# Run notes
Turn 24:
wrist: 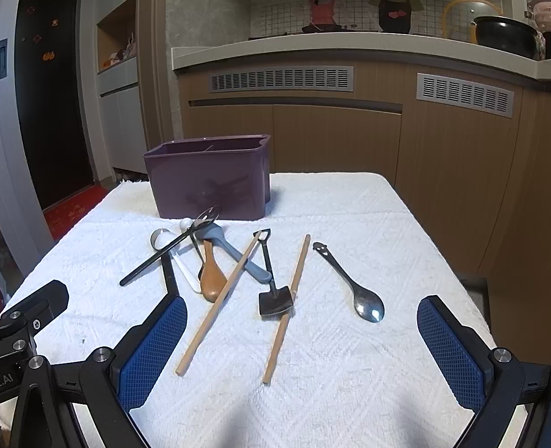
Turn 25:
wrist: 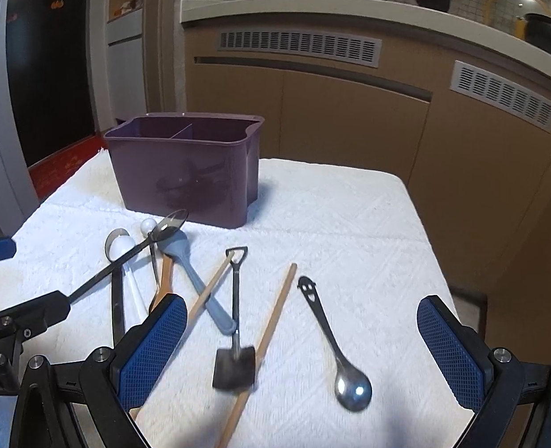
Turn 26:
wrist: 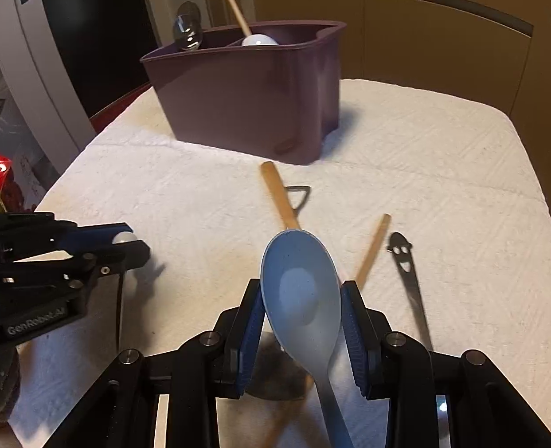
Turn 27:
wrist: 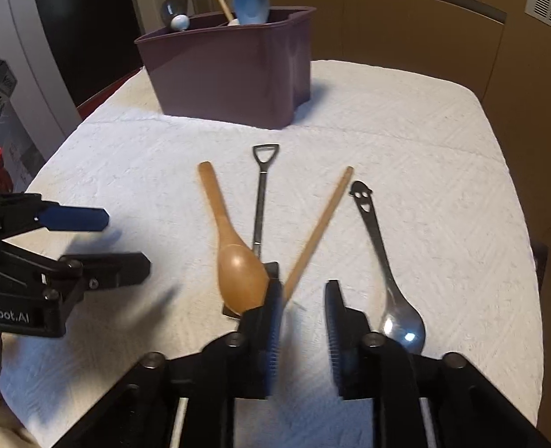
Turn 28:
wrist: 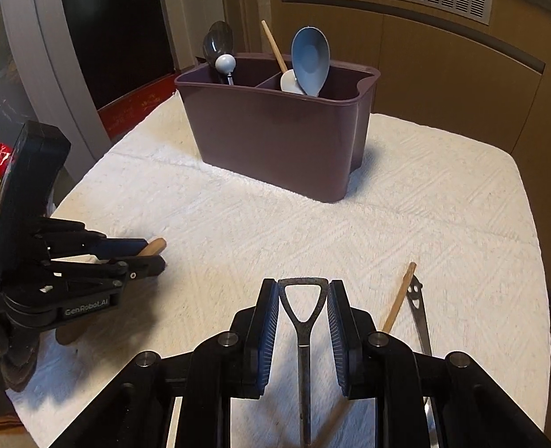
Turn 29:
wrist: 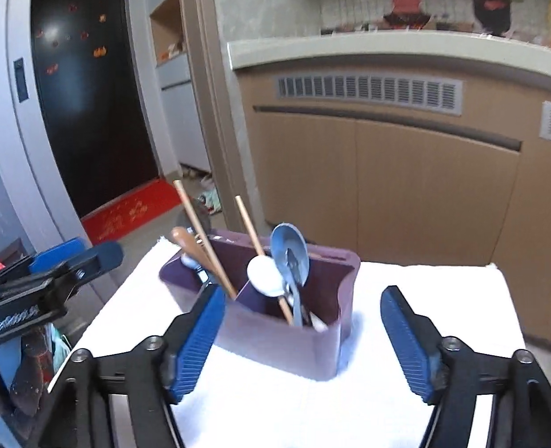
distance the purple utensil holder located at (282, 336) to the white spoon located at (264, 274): 65 mm
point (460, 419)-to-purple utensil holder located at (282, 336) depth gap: 171 mm
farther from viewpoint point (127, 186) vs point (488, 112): Point (127, 186)
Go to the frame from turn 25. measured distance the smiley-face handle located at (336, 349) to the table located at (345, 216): 180 mm
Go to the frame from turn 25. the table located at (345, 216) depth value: 335 mm
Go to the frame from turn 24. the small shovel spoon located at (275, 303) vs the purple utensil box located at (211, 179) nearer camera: The small shovel spoon
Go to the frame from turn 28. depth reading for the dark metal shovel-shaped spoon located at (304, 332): 120 mm
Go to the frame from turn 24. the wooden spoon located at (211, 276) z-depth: 286 mm
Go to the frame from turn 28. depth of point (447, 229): 217 mm
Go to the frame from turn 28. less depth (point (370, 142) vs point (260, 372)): Point (260, 372)
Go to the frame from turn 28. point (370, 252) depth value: 215 mm
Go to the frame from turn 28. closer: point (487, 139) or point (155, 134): Point (155, 134)
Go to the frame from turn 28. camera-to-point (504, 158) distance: 269 mm
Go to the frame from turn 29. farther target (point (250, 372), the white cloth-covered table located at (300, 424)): Point (250, 372)
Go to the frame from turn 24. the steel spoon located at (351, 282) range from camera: 270 mm
